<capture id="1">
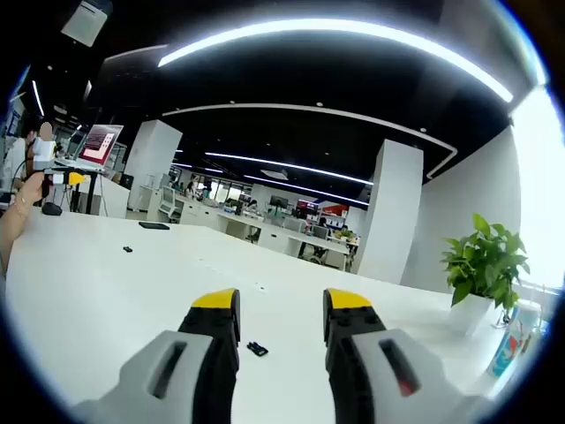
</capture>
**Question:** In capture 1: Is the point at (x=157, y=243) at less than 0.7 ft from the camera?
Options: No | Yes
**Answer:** No

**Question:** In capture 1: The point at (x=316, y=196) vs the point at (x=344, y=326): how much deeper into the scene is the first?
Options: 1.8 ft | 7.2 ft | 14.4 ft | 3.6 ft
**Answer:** 14.4 ft

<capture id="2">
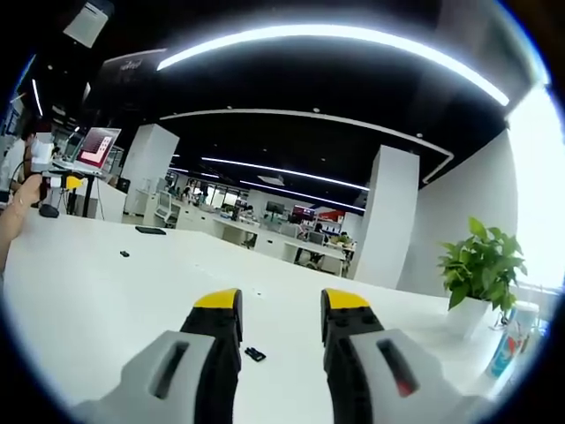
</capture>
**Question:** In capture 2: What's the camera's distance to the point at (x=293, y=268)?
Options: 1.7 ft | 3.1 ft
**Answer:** 3.1 ft

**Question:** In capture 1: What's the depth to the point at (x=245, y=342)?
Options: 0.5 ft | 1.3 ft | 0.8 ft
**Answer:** 0.8 ft

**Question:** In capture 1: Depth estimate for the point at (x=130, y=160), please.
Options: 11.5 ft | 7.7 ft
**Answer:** 11.5 ft

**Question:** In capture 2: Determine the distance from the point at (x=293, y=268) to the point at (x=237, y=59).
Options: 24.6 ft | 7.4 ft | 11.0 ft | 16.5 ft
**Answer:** 7.4 ft

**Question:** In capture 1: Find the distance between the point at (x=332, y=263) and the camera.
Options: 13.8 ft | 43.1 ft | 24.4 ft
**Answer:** 13.8 ft

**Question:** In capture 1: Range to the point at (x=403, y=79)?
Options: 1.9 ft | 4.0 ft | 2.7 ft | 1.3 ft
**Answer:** 4.0 ft

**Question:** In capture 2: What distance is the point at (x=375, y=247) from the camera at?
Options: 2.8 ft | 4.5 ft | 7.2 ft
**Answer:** 7.2 ft

